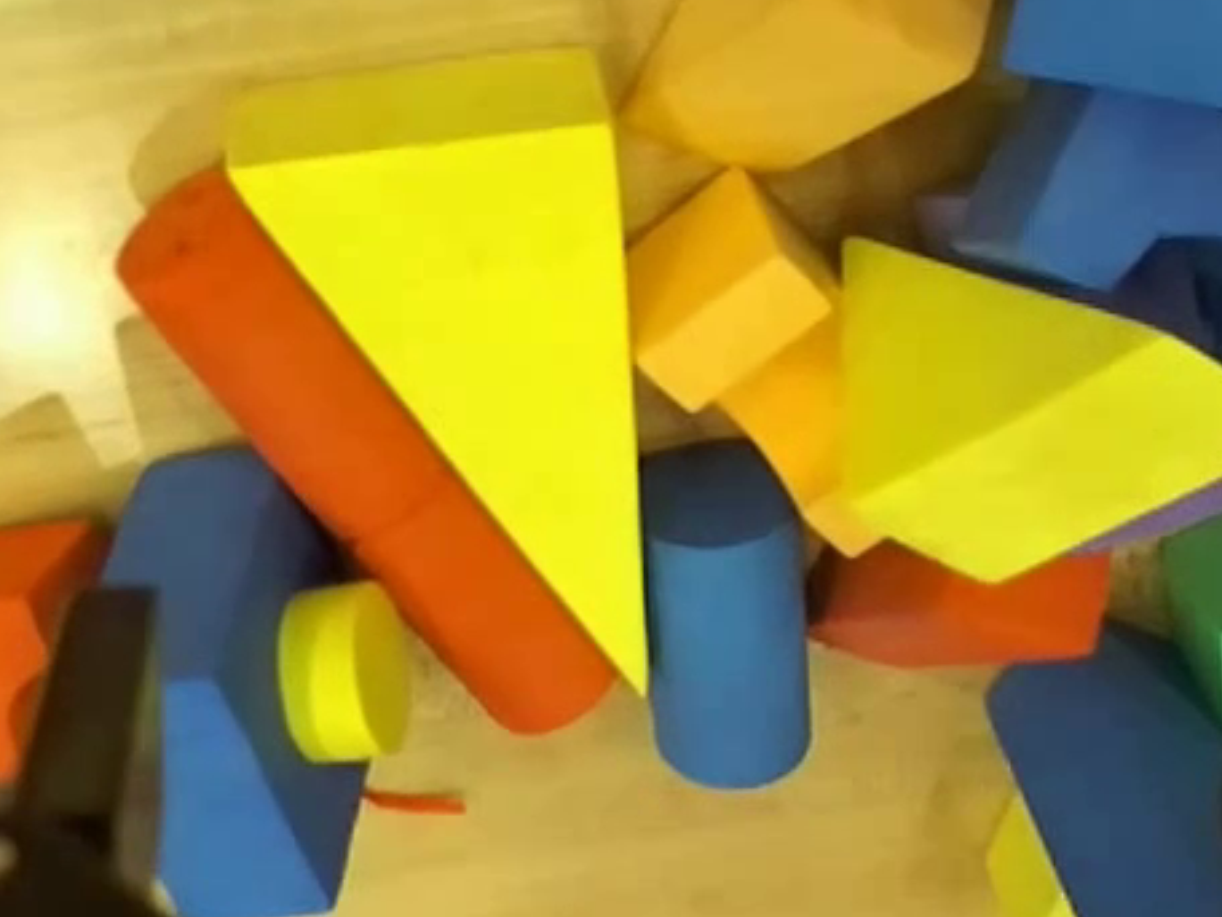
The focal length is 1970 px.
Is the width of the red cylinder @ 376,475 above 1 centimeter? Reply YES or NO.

YES

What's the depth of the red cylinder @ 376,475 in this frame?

41.7 centimeters

